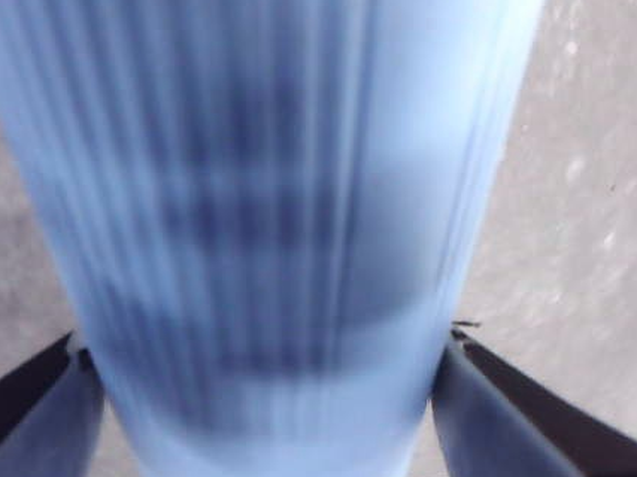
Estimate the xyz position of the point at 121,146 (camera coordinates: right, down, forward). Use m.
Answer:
(-0.019, -0.009, 0.063)

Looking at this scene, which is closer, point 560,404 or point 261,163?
point 261,163

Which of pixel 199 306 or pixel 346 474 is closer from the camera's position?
pixel 199 306

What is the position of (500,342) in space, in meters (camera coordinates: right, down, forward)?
(0.105, 0.060, 0.402)

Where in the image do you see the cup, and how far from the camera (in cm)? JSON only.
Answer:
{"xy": [260, 193], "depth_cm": 6.7}

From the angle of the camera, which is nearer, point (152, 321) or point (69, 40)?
point (69, 40)

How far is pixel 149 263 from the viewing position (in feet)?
0.242

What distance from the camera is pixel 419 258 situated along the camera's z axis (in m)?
0.084

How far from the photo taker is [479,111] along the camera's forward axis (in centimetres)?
7.6

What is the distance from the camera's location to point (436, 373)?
12.2 centimetres

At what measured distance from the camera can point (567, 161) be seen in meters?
0.387

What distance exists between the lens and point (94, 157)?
0.065 meters

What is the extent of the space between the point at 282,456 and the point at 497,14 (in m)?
0.068

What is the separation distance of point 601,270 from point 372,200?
43.8 cm

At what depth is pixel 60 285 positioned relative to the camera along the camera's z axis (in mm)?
193

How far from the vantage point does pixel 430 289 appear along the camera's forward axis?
0.302 feet

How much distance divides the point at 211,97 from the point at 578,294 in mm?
438

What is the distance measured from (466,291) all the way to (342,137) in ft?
0.994
